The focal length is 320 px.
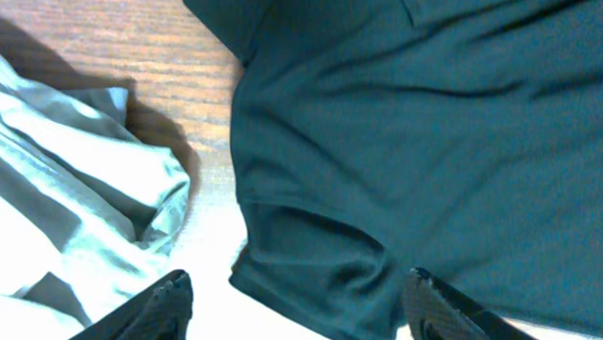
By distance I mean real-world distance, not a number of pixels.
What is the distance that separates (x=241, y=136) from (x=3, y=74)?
0.521 ft

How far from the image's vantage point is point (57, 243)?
17.8cm

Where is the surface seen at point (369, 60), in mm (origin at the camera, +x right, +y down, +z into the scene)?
(59, -94, 275)

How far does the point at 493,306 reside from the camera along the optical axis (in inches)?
11.90

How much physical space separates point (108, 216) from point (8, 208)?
47 millimetres

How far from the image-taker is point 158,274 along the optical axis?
0.710 ft

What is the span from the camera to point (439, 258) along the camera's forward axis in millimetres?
292

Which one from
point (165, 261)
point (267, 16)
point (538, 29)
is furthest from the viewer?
point (538, 29)

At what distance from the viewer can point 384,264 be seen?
28.1 centimetres

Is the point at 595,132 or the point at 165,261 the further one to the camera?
the point at 595,132

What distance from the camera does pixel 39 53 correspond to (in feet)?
0.80

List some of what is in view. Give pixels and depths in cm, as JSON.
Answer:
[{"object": "sleeve", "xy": [316, 271], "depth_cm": 27.3}]

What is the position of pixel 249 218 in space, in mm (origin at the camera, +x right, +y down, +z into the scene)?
(-43, 41, 266)

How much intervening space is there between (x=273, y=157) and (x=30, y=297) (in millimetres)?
180

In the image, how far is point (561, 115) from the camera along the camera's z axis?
11.85 inches

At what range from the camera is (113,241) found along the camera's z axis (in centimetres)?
19.7

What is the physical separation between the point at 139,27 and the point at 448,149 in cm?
28.1

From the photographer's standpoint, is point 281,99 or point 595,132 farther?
point 595,132
